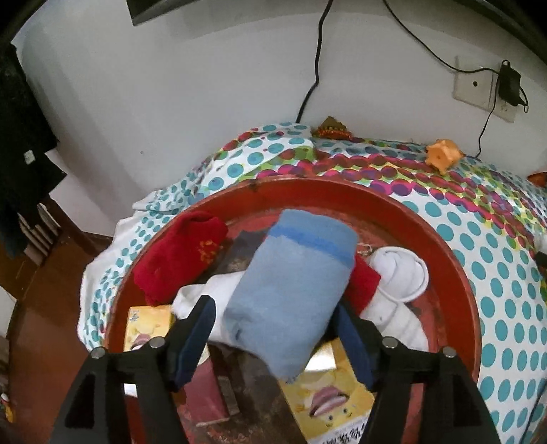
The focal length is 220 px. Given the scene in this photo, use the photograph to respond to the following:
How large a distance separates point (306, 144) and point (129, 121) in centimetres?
48.3

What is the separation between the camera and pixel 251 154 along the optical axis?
32.5cm

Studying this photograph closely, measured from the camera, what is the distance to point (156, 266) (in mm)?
164

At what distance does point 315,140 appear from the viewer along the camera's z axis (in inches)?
14.32

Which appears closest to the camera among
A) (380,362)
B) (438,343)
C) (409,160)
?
(380,362)

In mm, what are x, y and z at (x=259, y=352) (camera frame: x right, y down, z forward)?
(-8, 73, 107)

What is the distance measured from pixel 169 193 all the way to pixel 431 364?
0.61 m

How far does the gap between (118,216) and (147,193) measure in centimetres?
36.6

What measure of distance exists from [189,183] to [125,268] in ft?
0.83

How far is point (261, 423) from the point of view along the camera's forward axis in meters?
0.11

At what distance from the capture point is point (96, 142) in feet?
1.72

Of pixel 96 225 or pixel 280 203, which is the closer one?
pixel 280 203

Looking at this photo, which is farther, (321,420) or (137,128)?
(137,128)

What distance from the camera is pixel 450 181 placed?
258 mm

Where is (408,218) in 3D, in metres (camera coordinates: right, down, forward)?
(0.129, -0.005, 0.181)

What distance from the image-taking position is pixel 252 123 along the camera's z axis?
41.0 cm

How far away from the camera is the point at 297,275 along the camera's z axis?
0.11 m

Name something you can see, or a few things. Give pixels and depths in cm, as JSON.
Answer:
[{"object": "rolled light blue sock", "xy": [295, 289], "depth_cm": 10.7}, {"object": "round red tray", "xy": [436, 236], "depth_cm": 15.8}, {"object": "red sock", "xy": [180, 257], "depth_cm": 17.7}]
